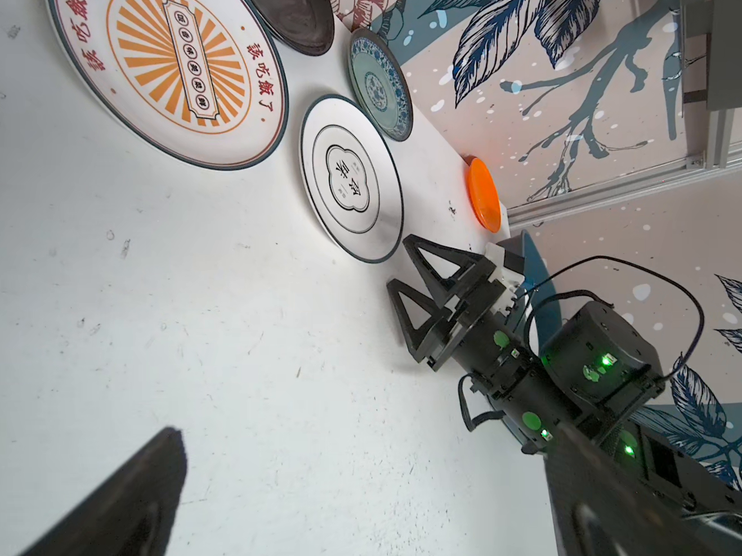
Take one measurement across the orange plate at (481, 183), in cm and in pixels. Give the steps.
Actual size ≈ 14.9 cm
Edge pixels: (472, 158), (493, 232)
Size in pixels = sqrt((493 - 472)^2 + (232 - 158)^2) = 77 px
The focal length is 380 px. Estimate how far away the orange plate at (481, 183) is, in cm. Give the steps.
Distance = focal length * actual size / size in pixels = 380 * 14.9 / 77 = 73.5 cm
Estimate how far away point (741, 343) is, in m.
0.666
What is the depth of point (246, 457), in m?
0.259
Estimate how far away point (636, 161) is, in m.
0.814
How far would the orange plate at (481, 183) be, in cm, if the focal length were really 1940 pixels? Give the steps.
Distance = focal length * actual size / size in pixels = 1940 * 14.9 / 77 = 375.4 cm
